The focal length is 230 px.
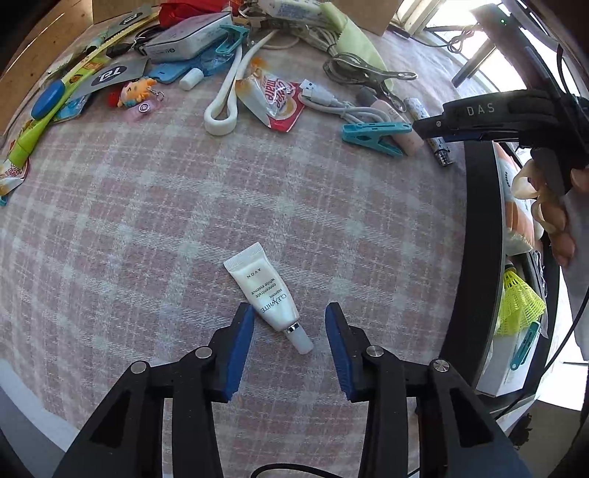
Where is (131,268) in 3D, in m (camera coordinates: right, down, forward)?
(-0.098, 0.012, 0.114)

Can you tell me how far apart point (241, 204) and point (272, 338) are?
0.270 ft

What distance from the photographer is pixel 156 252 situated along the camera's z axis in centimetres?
11.9

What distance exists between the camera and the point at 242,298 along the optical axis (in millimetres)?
126

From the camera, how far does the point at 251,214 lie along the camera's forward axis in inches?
5.25

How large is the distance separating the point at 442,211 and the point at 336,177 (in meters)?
0.106

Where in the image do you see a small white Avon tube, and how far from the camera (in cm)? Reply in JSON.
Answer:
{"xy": [266, 292], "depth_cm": 12.2}

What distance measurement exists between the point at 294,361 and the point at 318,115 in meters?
0.176

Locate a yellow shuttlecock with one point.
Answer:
(519, 298)

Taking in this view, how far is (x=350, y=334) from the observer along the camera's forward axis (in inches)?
3.50

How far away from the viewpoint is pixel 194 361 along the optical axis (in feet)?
0.228

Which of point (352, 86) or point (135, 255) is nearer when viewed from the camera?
point (135, 255)

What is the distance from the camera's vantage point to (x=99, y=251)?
0.359 ft

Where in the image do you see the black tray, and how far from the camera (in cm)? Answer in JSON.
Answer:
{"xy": [478, 235], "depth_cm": 15.3}

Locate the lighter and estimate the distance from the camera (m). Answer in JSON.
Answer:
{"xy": [440, 148], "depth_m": 0.167}

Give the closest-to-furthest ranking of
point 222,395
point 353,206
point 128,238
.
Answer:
point 222,395 → point 128,238 → point 353,206

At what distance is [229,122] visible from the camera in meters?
0.126

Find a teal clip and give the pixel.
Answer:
(522, 348)

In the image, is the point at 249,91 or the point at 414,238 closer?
the point at 249,91

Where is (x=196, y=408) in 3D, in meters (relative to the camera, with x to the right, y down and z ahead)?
(-0.027, 0.046, 0.049)

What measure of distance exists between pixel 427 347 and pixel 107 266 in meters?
0.243

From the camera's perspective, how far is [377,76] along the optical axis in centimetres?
14.1
